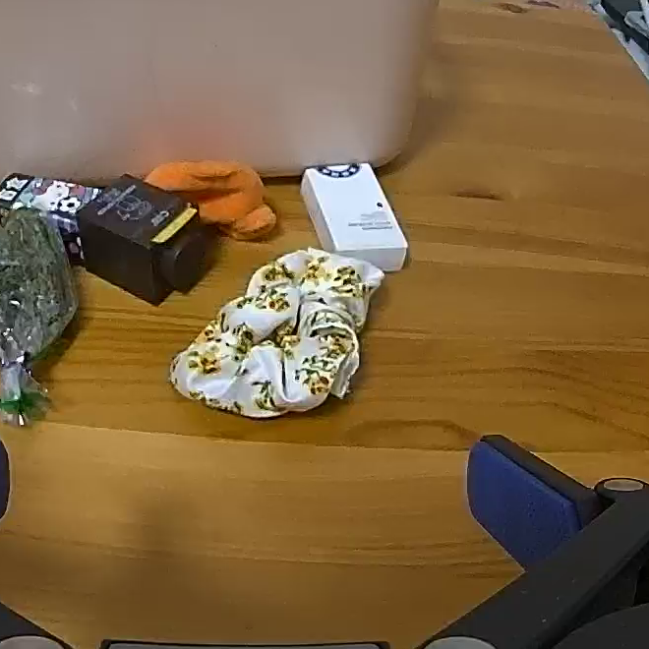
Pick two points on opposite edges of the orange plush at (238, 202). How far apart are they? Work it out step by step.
Physical size ~ 5.3 cm
Opposite edges: (171, 162), (277, 225)
Size in pixels = sqrt((277 - 171)**2 + (225 - 162)**2) = 123 px
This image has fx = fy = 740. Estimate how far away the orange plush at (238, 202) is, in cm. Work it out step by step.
Depth = focal length * physical size / size in pixels = 740 * 5.3 / 123 = 31.9 cm
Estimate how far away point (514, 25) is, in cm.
50.9
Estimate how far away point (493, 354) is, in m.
0.277
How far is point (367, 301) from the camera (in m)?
0.272
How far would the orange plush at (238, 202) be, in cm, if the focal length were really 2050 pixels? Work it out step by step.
Depth = focal length * physical size / size in pixels = 2050 * 5.3 / 123 = 88.3 cm
